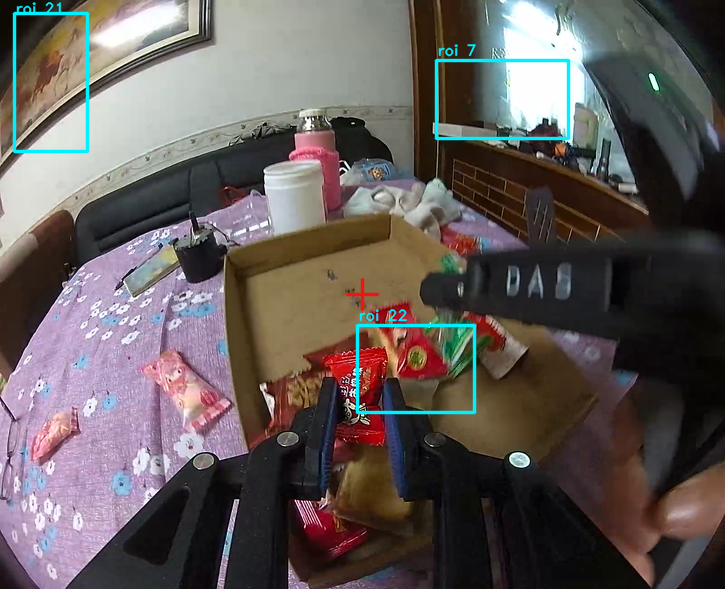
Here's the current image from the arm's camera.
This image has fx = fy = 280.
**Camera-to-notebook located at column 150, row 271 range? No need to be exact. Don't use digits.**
three hundred forty-eight millimetres

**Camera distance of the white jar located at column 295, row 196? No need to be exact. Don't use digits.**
three hundred thirty-nine millimetres

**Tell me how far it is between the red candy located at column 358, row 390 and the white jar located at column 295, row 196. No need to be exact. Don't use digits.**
three hundred three millimetres

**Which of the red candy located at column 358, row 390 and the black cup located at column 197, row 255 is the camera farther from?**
the black cup

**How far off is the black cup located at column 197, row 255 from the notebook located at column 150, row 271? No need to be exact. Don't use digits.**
one hundred thirty-five millimetres

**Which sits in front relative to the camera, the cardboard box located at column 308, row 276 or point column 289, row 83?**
the cardboard box located at column 308, row 276

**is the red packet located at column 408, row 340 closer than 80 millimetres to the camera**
nope

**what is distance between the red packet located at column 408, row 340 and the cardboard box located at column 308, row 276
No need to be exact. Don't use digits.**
one hundred fifty-four millimetres

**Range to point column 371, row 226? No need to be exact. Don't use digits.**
three hundred thirty-one millimetres

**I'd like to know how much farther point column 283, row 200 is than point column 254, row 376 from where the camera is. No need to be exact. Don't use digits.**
one hundred forty millimetres

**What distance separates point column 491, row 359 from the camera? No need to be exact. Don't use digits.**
one hundred ninety millimetres

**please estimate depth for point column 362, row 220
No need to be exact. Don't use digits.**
three hundred twenty-three millimetres

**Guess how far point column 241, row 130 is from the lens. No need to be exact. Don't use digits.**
one thousand one hundred ninety-nine millimetres

